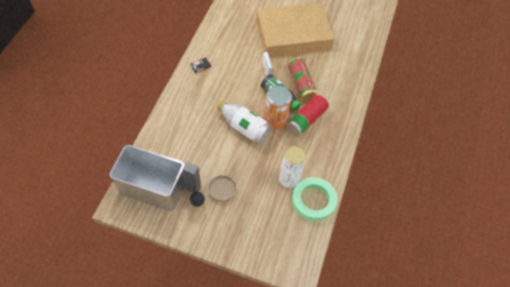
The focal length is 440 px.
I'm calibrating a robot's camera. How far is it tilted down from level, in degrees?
58
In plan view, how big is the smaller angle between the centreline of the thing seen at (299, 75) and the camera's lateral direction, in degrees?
75
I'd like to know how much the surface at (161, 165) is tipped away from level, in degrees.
90
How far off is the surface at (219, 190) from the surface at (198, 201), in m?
0.076
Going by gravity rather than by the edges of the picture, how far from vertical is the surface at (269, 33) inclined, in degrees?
89
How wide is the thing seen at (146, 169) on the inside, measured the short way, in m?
0.096
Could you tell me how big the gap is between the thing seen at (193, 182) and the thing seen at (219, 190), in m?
0.019
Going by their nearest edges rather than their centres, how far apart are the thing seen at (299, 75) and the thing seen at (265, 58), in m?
0.056
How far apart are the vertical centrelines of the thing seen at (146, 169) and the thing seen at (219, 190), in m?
0.188
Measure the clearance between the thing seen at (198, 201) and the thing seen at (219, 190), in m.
0.017
